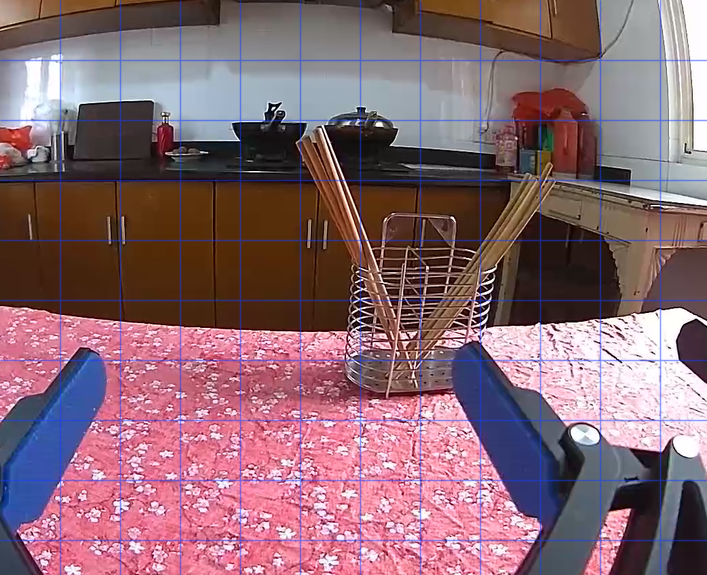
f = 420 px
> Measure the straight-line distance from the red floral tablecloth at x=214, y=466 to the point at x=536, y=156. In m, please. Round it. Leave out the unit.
2.1
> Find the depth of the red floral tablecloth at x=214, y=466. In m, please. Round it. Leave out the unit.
0.3
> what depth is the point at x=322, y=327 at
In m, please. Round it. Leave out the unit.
1.7
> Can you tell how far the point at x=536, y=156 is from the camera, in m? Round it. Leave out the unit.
2.0
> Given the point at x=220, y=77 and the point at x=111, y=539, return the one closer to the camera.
point at x=111, y=539
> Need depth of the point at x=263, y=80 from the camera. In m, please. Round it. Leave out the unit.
1.8
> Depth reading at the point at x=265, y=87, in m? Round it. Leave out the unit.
1.8
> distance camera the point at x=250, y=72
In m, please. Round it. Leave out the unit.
1.8
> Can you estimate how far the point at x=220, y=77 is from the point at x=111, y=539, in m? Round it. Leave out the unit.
2.0
